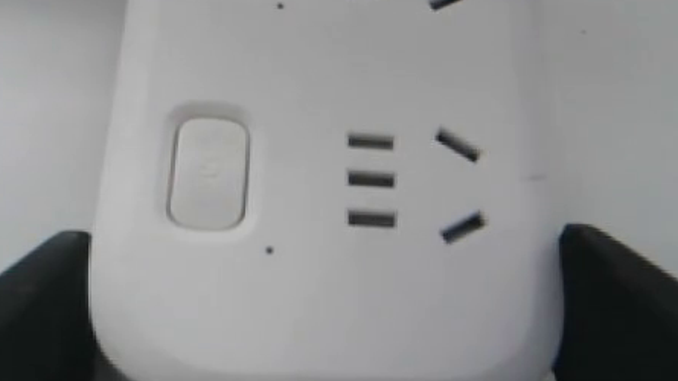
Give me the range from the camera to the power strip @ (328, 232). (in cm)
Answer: approximately 10.3 cm
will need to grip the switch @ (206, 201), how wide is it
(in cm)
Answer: approximately 1.0 cm
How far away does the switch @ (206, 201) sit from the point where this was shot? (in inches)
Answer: approximately 4.1 in
